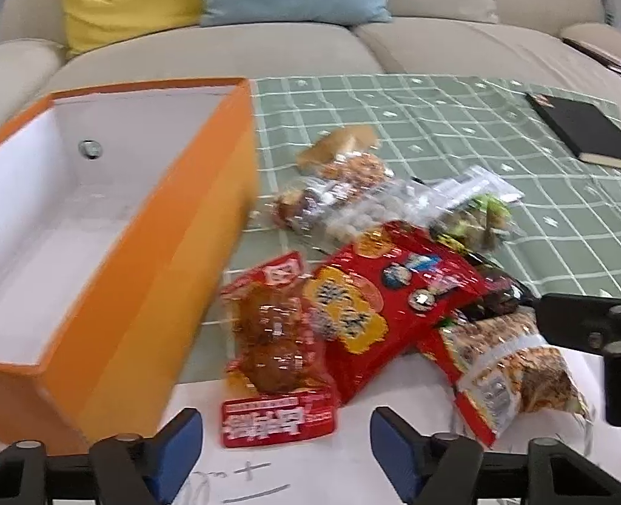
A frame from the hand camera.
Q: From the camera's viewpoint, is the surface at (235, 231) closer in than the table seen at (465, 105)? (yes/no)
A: Yes
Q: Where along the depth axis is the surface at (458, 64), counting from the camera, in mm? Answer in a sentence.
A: The range from the camera to the surface at (458, 64) is 761mm.
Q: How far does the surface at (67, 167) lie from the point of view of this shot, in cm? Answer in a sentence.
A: The distance from the camera to the surface at (67, 167) is 42.8cm.
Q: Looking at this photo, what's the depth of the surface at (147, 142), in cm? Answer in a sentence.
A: The surface at (147, 142) appears at a camera distance of 41.0cm.
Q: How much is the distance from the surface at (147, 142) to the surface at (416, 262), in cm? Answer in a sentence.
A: From the surface at (147, 142) to the surface at (416, 262) it is 28.0cm.
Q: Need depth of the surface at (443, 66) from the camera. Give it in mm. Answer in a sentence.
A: Looking through the camera, the surface at (443, 66) is about 751mm away.
